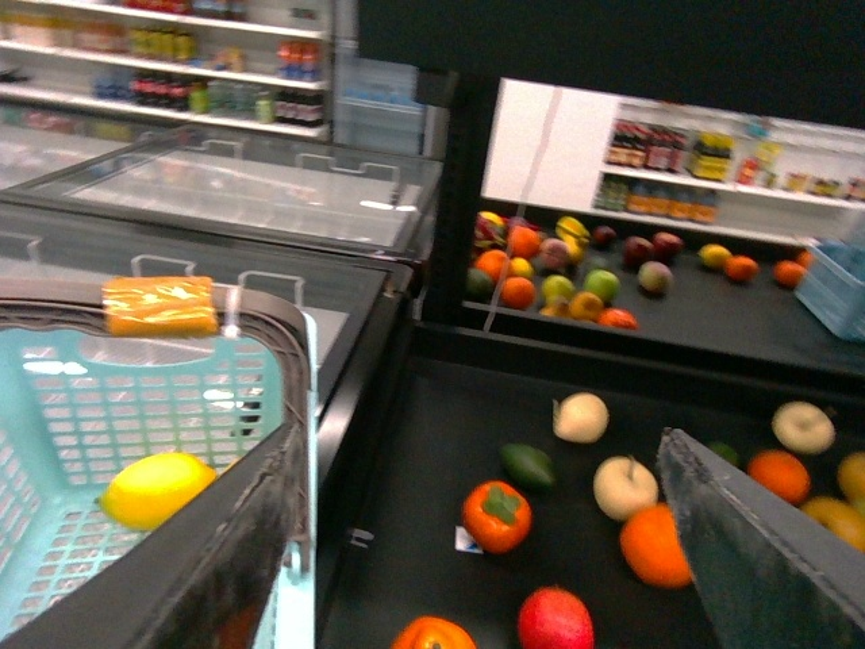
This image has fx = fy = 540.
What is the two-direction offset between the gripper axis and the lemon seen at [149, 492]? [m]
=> It's 0.242 metres left and 0.269 metres down in the gripper's frame.
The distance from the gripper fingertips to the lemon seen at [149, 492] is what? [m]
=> That's about 0.434 metres.
